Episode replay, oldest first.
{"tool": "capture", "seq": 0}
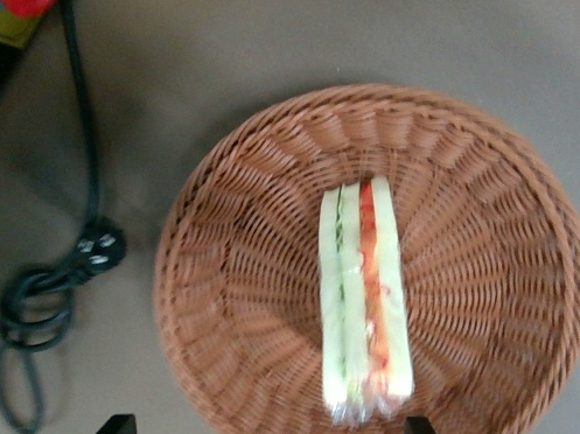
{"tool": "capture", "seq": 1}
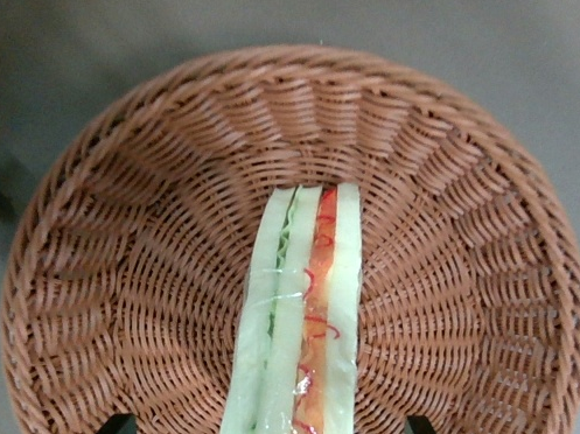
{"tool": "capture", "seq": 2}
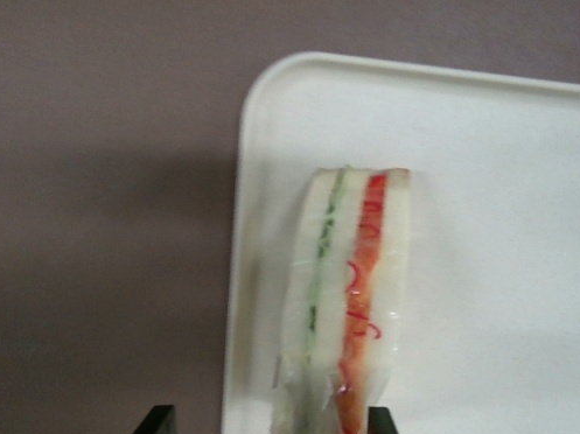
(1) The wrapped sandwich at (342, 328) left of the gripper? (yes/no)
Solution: No.
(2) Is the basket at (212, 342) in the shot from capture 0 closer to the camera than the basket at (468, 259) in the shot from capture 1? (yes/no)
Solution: No.
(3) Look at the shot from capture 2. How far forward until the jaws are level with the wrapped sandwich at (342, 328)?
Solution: 0.9 cm.
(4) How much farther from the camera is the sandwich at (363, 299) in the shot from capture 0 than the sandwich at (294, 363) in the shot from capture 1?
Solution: 9.0 cm.
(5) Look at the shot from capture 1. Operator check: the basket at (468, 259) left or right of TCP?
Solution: Right.
